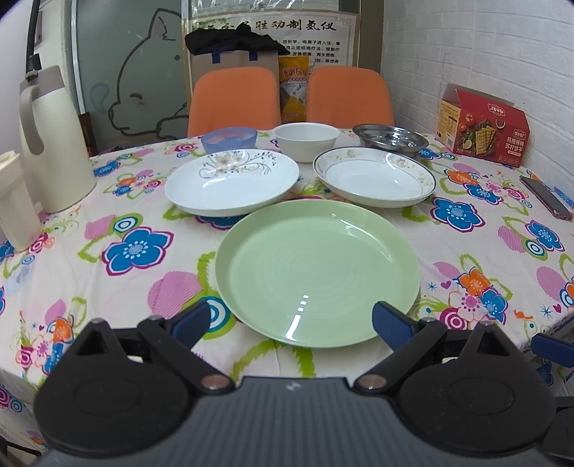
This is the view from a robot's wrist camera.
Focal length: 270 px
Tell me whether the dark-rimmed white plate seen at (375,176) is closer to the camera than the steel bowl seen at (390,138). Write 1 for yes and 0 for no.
1

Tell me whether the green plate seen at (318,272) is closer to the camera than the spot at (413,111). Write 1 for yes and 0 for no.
1

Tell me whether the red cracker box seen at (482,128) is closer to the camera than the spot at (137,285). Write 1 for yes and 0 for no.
0

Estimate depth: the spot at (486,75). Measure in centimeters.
It's roughly 54.9 centimeters from the lens.

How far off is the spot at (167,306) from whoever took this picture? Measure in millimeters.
It's 204 millimeters away.

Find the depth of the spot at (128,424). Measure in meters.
0.038 meters, roughly.

